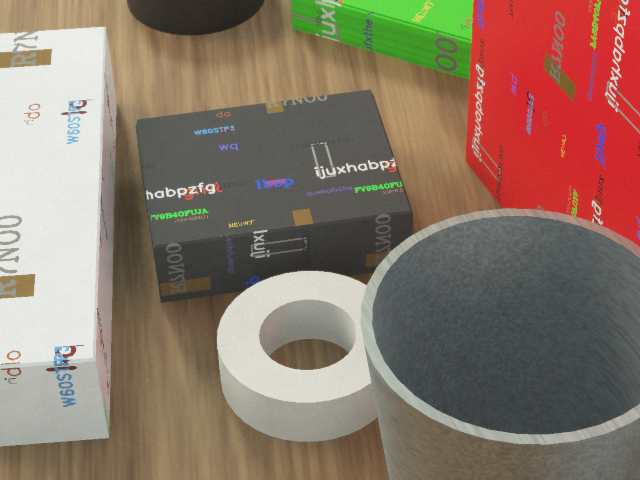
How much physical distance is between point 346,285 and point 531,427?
9.0 centimetres

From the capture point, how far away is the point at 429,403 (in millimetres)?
461

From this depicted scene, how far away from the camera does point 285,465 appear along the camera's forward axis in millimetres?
502

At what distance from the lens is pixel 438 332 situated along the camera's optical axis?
1.474ft

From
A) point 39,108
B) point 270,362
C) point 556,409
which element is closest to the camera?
point 556,409

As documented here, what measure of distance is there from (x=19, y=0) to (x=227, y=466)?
11.15 inches

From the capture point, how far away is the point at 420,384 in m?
0.454

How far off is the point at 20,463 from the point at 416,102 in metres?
0.227

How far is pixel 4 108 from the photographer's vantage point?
0.579 meters

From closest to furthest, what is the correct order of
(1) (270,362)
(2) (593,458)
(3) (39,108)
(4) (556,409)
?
(2) (593,458), (4) (556,409), (1) (270,362), (3) (39,108)

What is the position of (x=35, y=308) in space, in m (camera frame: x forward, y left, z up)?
(0.503, 0.090, -0.022)

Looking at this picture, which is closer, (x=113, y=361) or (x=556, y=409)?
(x=556, y=409)

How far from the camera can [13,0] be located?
698mm

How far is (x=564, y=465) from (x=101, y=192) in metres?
0.224

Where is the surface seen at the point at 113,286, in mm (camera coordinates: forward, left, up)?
(564, 74, -17)

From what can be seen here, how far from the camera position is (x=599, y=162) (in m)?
0.503

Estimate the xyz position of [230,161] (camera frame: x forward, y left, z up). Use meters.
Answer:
(0.570, 0.032, 0.028)

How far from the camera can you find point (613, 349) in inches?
17.35

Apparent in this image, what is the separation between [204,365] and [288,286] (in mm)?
39

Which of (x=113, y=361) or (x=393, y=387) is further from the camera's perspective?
(x=113, y=361)

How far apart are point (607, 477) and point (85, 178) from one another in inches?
9.13

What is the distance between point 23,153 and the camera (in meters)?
0.560
